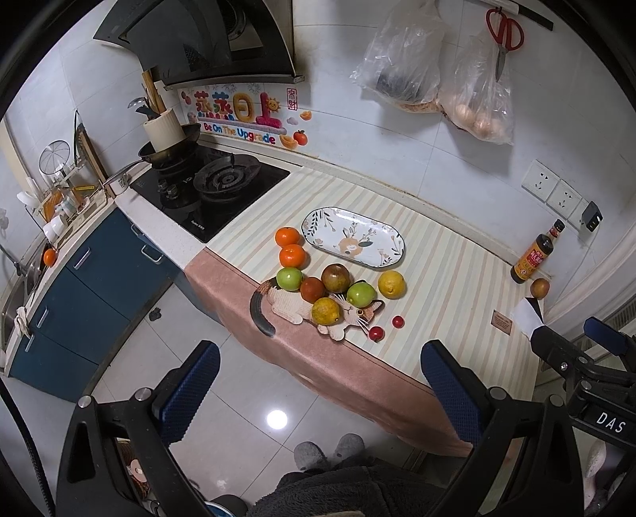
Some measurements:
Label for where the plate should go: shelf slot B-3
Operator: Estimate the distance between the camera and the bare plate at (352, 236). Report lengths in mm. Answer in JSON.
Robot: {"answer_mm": 653}
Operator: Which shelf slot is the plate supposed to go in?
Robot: The plate should go in shelf slot B-3.
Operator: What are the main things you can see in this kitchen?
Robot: There is a patterned plate, assorted fruit, a sauce bottle, a black stove with a pan, a range hood, hanging plastic bags, red-handled scissors, blue cabinets and black gripper jaws.
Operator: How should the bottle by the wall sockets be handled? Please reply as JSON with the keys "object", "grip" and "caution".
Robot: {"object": "bottle", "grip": "hold firmly around the body and keep it upright", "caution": "avoid tipping it or knocking it against the wall"}
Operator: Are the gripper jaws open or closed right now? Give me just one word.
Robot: Open
